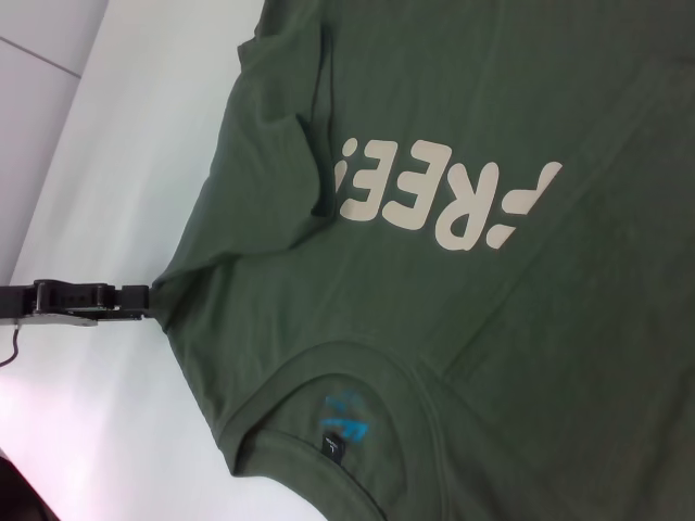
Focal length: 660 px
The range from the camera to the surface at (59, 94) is 87.0 centimetres.
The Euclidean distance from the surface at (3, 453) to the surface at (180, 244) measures 38.5 centimetres.
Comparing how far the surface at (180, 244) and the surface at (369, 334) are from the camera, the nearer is the surface at (369, 334).
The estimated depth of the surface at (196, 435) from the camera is 48.3 centimetres.
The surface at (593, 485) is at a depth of 27.7 centimetres.
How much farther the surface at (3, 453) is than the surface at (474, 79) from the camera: 34.4 centimetres.
